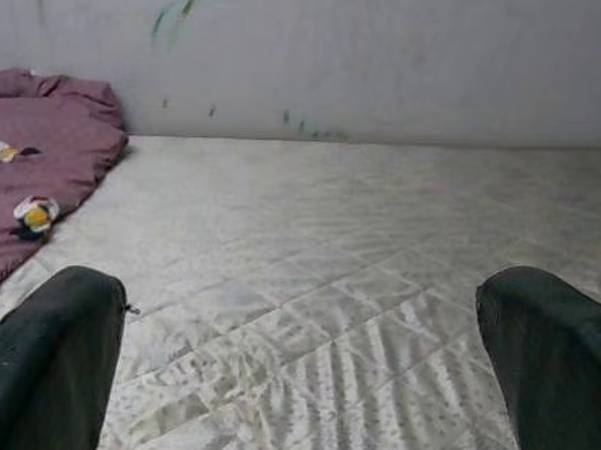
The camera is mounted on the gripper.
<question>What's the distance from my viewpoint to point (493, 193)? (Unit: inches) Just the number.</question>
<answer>43.3</answer>
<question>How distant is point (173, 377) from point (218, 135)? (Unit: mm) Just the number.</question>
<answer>863</answer>
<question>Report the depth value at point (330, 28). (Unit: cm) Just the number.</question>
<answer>126.6</answer>
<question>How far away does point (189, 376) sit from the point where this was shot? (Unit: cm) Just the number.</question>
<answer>59.8</answer>
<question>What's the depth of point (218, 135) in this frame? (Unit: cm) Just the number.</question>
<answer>136.2</answer>
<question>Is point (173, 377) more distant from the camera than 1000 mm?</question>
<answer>no</answer>
